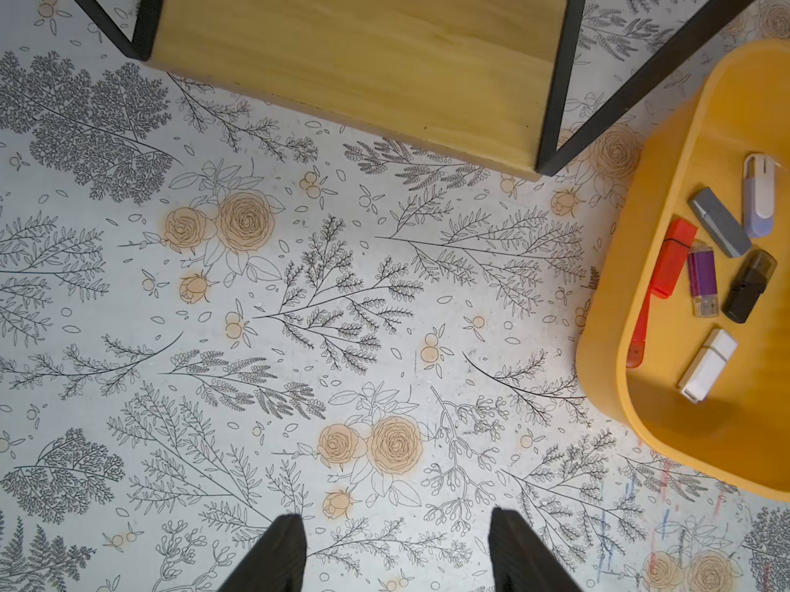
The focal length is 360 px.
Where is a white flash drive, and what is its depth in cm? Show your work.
Pixel: (701, 377)
Endpoints: (687, 397), (728, 332)
Span in pixels = √((728 − 687)² + (397 − 332)²) = 77 px
True span ≈ 5.4 cm
Distance from the camera = focal length × true span / span in pixels = 360 × 5.4 / 77 = 25.2 cm
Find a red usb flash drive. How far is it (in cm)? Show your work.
Pixel: (679, 236)
Endpoints: (658, 296), (685, 220)
Span in pixels = √((685 − 658)² + (296 − 220)²) = 81 px
True span ≈ 5.6 cm
Distance from the camera = focal length × true span / span in pixels = 360 × 5.6 / 81 = 24.9 cm
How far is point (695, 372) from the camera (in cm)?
26.6
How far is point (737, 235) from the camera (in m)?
0.267
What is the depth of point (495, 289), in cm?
26.2
